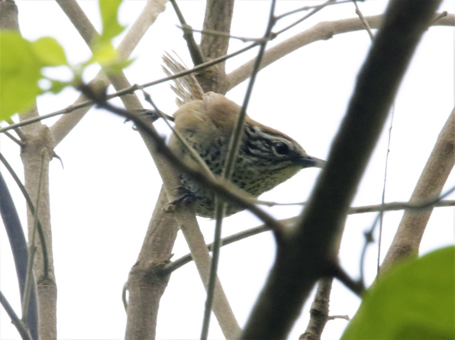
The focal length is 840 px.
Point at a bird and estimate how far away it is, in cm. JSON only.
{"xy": [214, 145], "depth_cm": 48.2}
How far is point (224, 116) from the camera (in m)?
0.487
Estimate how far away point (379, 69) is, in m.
0.234
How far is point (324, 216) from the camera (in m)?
0.237
